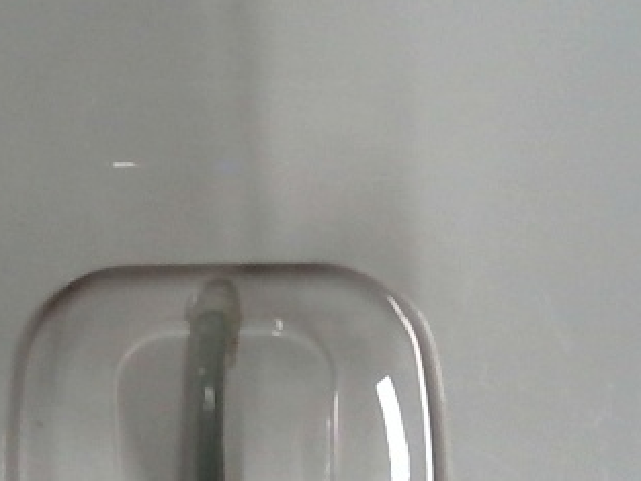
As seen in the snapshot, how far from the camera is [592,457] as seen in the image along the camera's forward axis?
0.18 meters

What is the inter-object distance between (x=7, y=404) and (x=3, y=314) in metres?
0.02

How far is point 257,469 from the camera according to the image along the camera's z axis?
172 millimetres

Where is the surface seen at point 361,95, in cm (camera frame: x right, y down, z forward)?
(0.8, -3.0, 16.8)

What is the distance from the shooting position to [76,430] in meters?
0.17

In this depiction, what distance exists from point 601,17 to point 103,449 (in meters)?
0.14

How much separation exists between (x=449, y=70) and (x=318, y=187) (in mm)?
36

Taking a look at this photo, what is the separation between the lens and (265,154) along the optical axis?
16.8 cm

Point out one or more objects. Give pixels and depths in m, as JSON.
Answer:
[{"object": "thin handle bar", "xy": [207, 391], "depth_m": 0.158}]

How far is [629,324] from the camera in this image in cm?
18.2

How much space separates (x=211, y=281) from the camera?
16.8 cm

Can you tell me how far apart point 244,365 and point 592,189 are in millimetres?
85

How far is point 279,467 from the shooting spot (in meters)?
0.17

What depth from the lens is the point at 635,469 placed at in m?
0.19

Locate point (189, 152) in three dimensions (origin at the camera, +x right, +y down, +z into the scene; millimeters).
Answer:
(-28, -18, 168)
